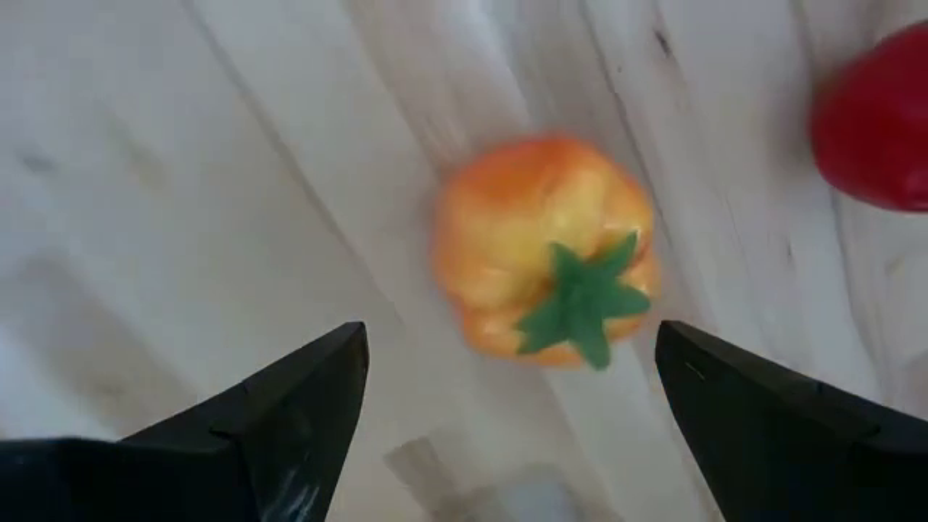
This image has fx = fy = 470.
1. In the photo, does the orange tomato @ column 545, row 260 lie right or left of the red tomato @ column 872, row 106?
left
2. Please state whether the red tomato @ column 872, row 106 is down or up from the orange tomato @ column 545, row 260 in the image frame.
up
3. Would advancing the gripper 72 millimeters along its pointing direction leave the fingertips short of the point level with the orange tomato @ column 545, row 260?
no
